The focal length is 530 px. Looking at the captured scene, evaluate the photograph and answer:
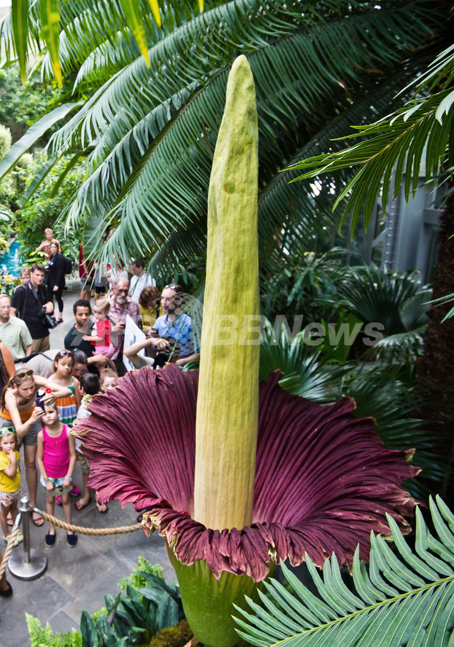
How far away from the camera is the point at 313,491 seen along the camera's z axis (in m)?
1.31

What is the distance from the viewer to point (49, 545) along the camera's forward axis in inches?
132

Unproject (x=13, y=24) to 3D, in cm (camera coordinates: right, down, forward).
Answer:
(-30, -43, 76)

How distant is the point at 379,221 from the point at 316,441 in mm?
7312

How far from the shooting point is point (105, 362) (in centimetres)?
416

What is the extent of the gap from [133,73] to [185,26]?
28 cm

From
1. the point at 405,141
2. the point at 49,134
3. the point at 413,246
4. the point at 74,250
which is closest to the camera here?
the point at 405,141

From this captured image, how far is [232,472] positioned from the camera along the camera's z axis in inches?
47.0

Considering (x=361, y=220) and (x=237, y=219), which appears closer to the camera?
(x=237, y=219)

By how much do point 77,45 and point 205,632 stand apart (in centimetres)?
226

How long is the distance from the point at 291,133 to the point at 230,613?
2180 millimetres

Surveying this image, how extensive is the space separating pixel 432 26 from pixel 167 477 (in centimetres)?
210

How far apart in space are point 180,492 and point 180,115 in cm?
152

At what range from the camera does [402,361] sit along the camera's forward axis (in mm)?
4371

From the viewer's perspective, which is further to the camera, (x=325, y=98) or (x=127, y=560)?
(x=127, y=560)

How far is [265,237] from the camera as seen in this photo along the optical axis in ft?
8.05

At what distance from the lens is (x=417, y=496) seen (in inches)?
87.6

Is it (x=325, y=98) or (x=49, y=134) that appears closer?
(x=325, y=98)

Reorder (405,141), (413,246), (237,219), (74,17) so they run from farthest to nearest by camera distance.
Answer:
(413,246) → (74,17) → (405,141) → (237,219)

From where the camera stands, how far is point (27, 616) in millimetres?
2285

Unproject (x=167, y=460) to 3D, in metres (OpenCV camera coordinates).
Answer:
(-0.16, 0.37, 1.44)

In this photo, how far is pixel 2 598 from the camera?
9.71 feet

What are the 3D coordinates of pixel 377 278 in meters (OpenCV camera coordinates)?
(1.47, -0.44, 5.21)
